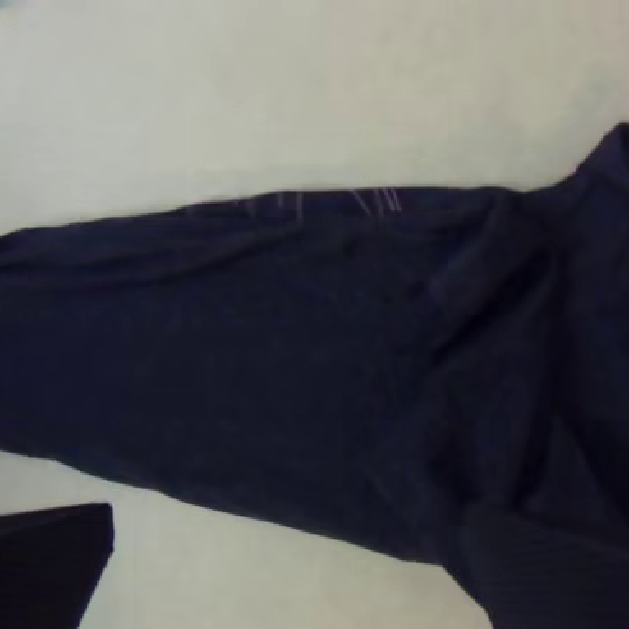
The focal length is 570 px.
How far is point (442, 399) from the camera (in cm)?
26.0
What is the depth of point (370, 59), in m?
0.297
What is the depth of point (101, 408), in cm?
33.8
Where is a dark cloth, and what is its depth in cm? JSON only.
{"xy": [337, 362], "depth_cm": 28.7}
